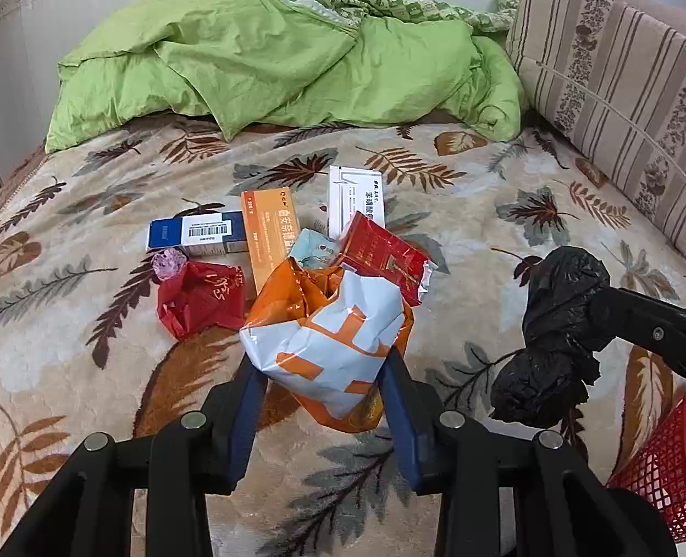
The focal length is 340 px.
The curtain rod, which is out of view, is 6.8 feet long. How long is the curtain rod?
The curtain rod is 6.8 feet long.
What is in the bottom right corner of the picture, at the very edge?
It is part of a red plastic basket with a mesh of holes.
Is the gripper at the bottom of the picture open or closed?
The gripper is partly open, with its two fingers apart on either side of a crumpled wrapper.
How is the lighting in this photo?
Fairly even indoor light
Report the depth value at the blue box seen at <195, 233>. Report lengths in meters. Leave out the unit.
0.289
